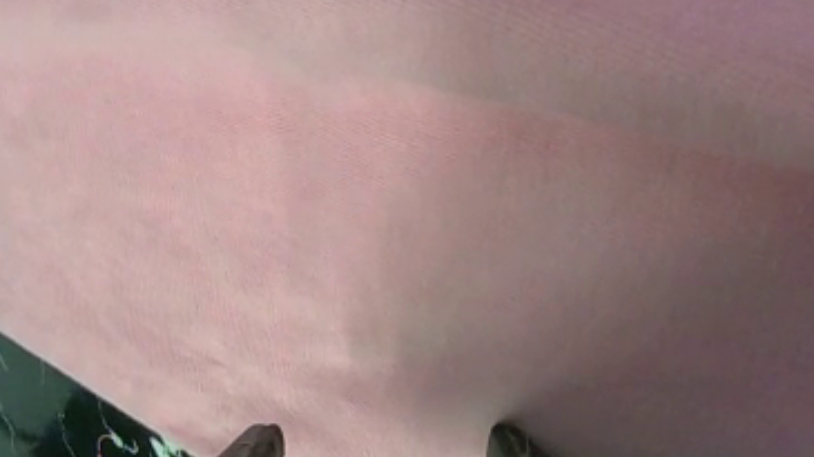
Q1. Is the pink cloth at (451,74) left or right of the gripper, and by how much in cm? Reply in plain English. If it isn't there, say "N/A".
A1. Probably 1.0 centimeters right.

